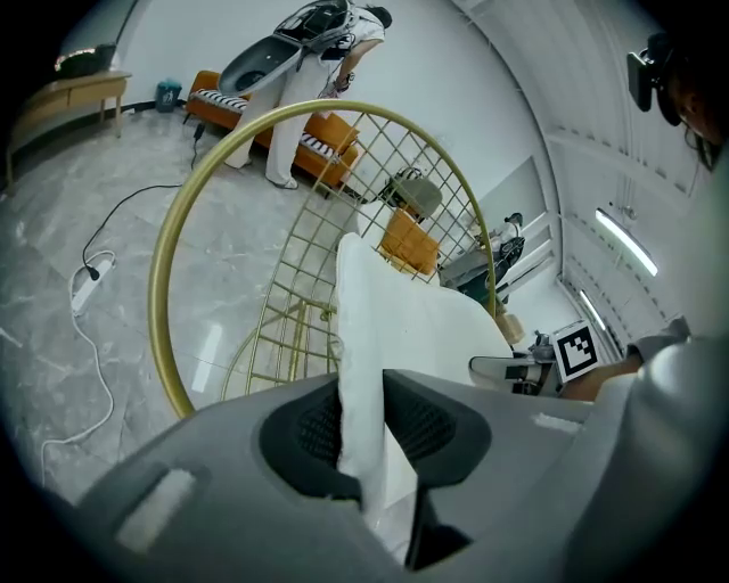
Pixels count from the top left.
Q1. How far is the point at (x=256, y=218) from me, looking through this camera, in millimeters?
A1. The camera is 846 millimeters from the point at (x=256, y=218).

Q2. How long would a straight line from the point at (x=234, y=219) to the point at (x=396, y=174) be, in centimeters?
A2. I get 133.6 centimeters.

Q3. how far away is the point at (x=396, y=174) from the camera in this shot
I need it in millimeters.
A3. Depth: 1373 millimeters.

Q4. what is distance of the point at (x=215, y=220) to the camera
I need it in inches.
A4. The point at (x=215, y=220) sits about 25.6 inches away.

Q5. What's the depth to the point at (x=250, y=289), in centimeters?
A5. About 62.9 centimeters from the camera.

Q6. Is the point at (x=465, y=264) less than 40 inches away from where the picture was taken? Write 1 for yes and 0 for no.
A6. 0

